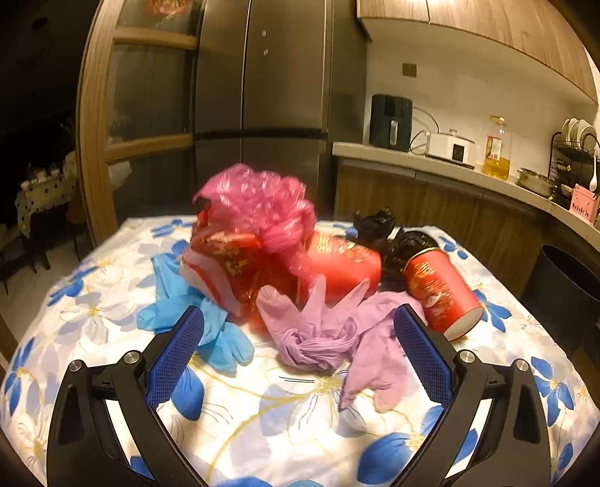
Prompt: Camera distance of the crumpled pink plastic bag at pixel (259, 204) (meters)? Leave out the unit.
Response: 0.193

Prompt: What is the true 3D distance from the flowered tablecloth at pixel (285, 420) to the crumpled pink plastic bag at pixel (259, 204) (meters)? Leave out the unit.
Response: 0.170

Prompt: Which one is more in the foreground, the flowered tablecloth at pixel (285, 420) or the spot at pixel (272, 353)?
Response: flowered tablecloth at pixel (285, 420)

Prompt: Which has the larger depth value, the spot at pixel (361, 123) or the spot at pixel (401, 192)?
Response: spot at pixel (361, 123)

Prompt: Estimate how far from the lens the spot at pixel (293, 72) is. Report lengths in meters. Leave out the unit.
Response: 0.687

Prompt: Taking 2 m as the threshold, is the spot at pixel (432, 113) beyond it from the camera? (Y/N)
Response: N

Prompt: Report the depth value at the spot at pixel (266, 85). Report lengths in meters. Leave out the unit.
Response: 0.751

Prompt: what is distance of the spot at pixel (247, 358) to the camera
Report lengths in meters. Leave out the unit.
Response: 0.168

